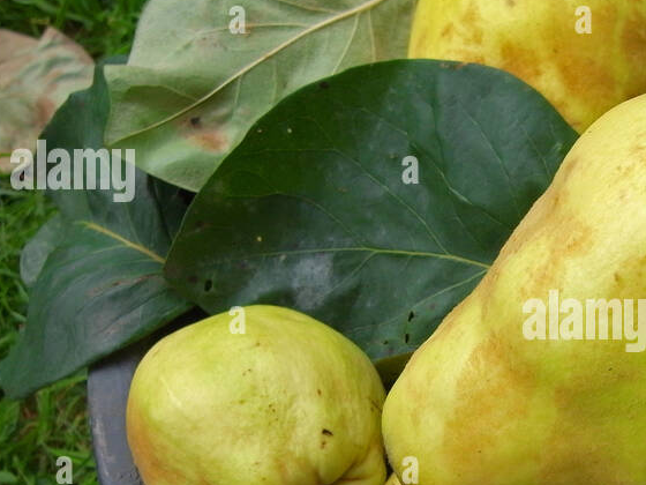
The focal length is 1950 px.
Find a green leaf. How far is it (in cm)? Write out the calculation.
Pixel: (361, 201)
Edges: (173, 285), (560, 117)
Size in pixels = √((560 - 173)² + (285 - 117)²) = 422 px
True size ≈ 11.7 cm
Distance from the camera = focal length × true size / size in pixels = 1950 × 11.7 / 422 = 54.1 cm
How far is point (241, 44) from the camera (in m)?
0.59
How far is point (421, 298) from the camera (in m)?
0.55
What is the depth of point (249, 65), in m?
0.59
